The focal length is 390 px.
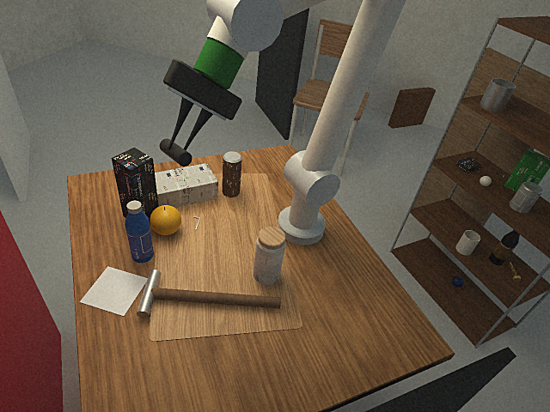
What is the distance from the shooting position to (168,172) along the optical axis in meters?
1.101

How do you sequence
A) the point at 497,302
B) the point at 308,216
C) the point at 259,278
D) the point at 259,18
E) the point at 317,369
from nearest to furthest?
1. the point at 259,18
2. the point at 317,369
3. the point at 259,278
4. the point at 308,216
5. the point at 497,302

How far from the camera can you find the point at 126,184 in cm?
93.5

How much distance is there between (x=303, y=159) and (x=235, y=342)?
17.38 inches

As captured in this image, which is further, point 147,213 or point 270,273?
point 147,213

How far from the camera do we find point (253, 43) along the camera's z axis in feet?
2.204

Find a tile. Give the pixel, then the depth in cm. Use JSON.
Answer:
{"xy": [114, 291], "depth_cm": 86.5}

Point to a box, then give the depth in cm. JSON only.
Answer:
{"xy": [186, 185], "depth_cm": 106.7}

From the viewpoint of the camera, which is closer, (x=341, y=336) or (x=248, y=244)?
(x=341, y=336)

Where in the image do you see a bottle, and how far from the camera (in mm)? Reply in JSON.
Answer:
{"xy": [138, 233], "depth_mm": 868}

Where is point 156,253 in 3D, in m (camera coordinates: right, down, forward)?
(-0.293, 0.118, 0.959)

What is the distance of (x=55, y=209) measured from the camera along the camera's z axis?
7.010ft

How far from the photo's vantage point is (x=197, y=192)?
1.088m

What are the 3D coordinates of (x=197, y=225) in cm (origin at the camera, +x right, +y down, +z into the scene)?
(-20.9, 5.2, 104.2)

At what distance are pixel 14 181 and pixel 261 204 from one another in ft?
5.350

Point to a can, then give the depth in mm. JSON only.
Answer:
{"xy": [231, 173], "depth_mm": 1083}

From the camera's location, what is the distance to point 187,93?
66.9 centimetres

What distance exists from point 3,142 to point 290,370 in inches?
74.23

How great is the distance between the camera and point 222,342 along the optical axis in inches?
31.72

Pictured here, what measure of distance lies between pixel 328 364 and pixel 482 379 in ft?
0.955

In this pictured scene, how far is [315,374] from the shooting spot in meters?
0.776
